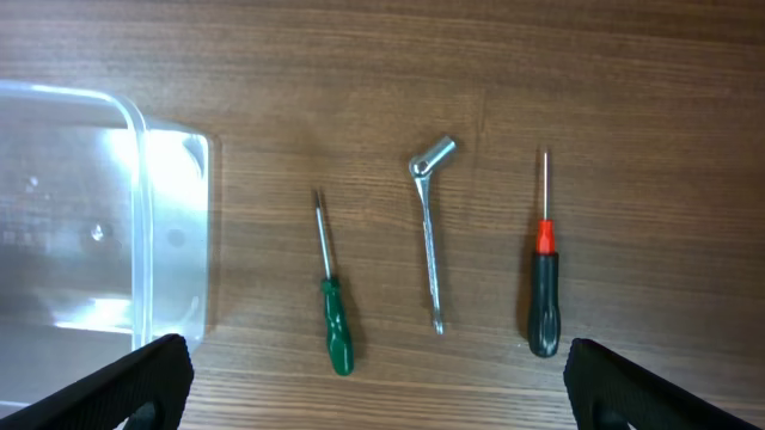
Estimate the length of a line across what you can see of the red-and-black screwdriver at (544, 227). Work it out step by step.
Actual size ≈ 14.4 cm
Edge pixels: (544, 153), (544, 356)
Apparent size = 356 - 153 = 203 px
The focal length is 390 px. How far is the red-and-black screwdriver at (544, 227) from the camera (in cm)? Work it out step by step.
Depth = focal length * actual size / apparent size = 390 * 14.4 / 203 = 27.7 cm
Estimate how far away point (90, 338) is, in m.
0.302
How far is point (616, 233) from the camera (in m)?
0.278
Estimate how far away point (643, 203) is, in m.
0.275
